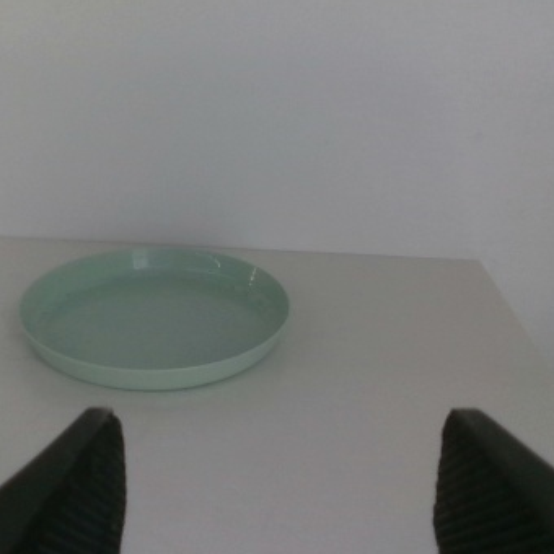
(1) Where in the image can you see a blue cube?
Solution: Can't see any blue cube
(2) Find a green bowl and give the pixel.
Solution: (153,313)
